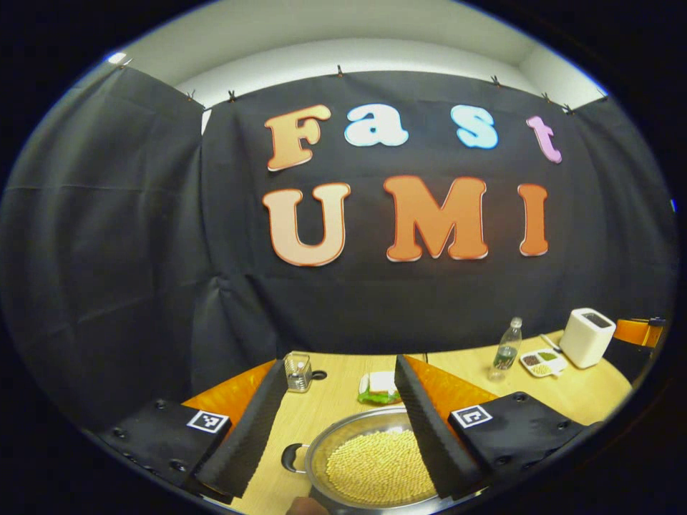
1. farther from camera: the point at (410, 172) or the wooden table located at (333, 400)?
the point at (410, 172)
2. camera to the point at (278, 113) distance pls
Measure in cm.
62.5 cm
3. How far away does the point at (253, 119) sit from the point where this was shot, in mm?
646 mm
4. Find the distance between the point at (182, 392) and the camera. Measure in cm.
48.5 cm
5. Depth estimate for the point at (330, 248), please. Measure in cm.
67.1 cm
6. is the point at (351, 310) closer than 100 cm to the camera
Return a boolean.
true
